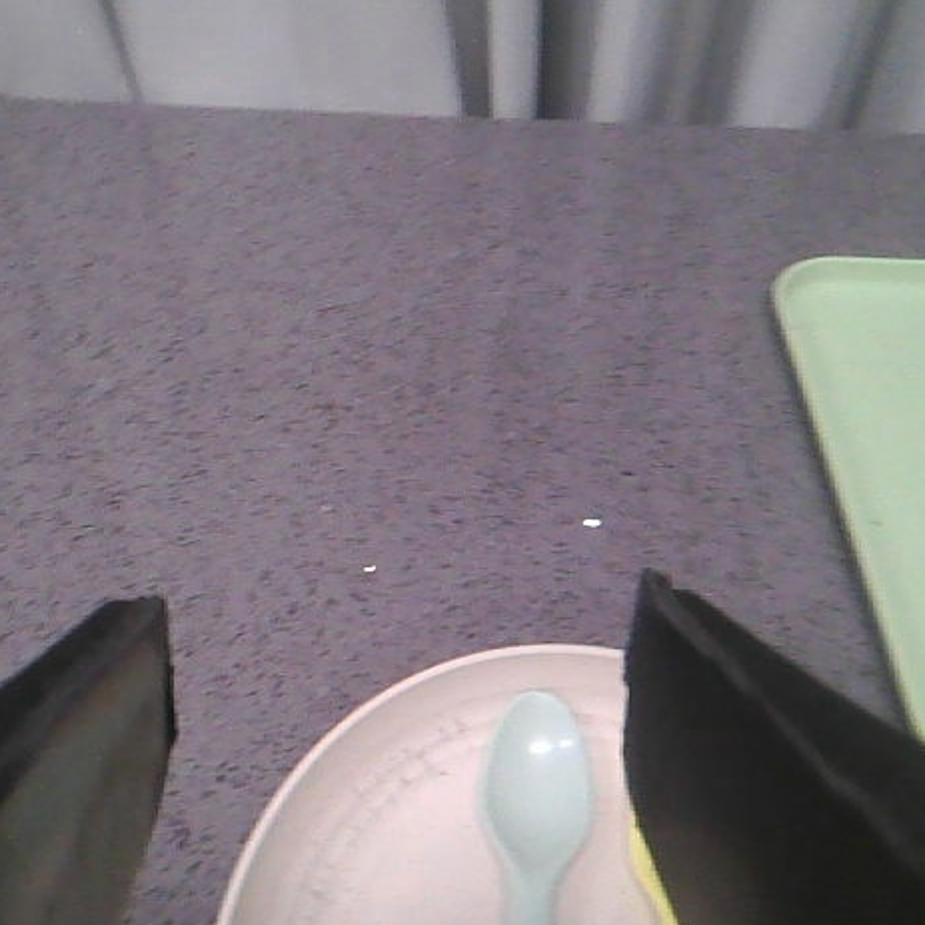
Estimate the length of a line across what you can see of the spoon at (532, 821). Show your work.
True span ≈ 3.1 cm
Endpoints: (484, 821), (590, 821)
Span in pixels = 590 − 484 = 106 px
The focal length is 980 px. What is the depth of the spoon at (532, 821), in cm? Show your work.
Depth = focal length × true span ÷ span in pixels = 980 × 3.1 ÷ 106 = 28.7 cm
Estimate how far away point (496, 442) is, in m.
0.398
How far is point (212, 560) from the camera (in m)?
0.360
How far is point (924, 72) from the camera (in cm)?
55.6
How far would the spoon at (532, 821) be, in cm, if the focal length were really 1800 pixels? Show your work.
Depth = focal length × true span ÷ span in pixels = 1800 × 3.1 ÷ 106 = 52.6 cm
